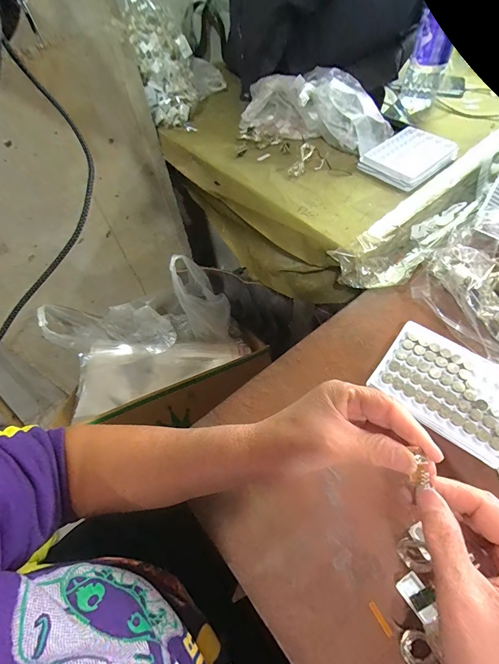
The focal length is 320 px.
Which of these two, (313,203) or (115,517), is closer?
(313,203)

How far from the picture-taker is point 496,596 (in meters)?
0.16

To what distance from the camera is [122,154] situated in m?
0.62

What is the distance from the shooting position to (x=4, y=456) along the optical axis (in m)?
0.23

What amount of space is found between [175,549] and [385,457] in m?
0.69

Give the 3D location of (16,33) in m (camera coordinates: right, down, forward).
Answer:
(-0.296, -0.380, 0.412)

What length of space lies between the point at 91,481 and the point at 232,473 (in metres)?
0.12

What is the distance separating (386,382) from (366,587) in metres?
0.17

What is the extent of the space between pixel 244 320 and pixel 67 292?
43.6 centimetres

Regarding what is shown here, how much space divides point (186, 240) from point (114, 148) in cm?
27.0

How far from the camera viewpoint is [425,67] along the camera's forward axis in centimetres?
57.0

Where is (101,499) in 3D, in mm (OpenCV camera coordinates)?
(-122, 139, 268)

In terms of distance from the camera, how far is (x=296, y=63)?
597mm

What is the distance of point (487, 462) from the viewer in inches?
11.49

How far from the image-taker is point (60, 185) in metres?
0.54

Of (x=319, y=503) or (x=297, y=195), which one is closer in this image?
(x=319, y=503)

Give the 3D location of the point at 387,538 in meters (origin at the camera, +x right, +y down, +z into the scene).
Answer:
(0.116, 0.173, 0.272)

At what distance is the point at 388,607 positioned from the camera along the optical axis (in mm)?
247

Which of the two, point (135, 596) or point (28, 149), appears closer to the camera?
point (135, 596)

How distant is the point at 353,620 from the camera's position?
0.24 meters

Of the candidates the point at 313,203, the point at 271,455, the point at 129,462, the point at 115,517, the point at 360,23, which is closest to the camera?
the point at 271,455

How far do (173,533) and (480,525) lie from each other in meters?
0.71

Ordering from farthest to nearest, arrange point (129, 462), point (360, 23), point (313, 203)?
point (360, 23) > point (313, 203) > point (129, 462)
